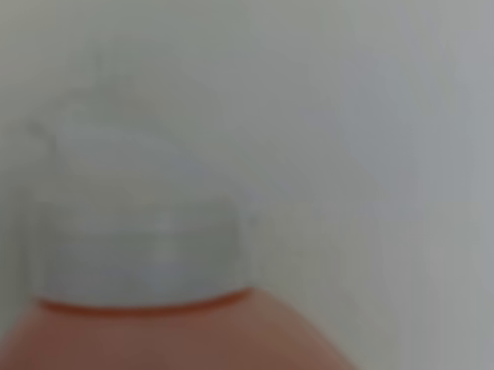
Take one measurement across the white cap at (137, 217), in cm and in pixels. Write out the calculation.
Actual size ≈ 3.4 cm
Edge pixels: (30, 217), (240, 217)
Apparent size = 240 − 30 = 210 px
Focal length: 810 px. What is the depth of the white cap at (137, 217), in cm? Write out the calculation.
Distance = focal length × actual size ÷ apparent size = 810 × 3.4 ÷ 210 = 13.1 cm
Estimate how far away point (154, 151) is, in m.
0.128
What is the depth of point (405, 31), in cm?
13.1
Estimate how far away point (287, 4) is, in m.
0.132
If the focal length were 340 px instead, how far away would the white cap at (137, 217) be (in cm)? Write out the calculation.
Distance = focal length × actual size ÷ apparent size = 340 × 3.4 ÷ 210 = 5.5 cm
